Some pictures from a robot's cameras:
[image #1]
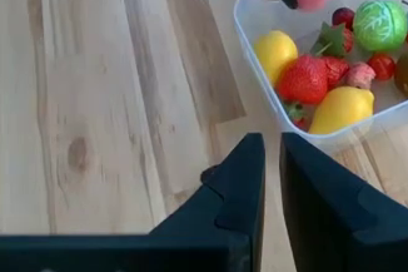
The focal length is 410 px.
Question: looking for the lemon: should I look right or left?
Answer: Right

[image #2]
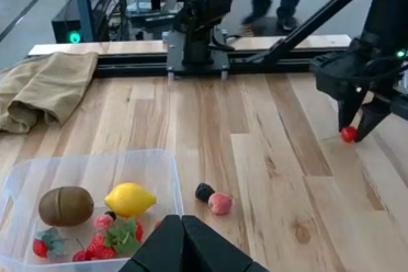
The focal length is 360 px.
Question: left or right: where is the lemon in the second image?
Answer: Left

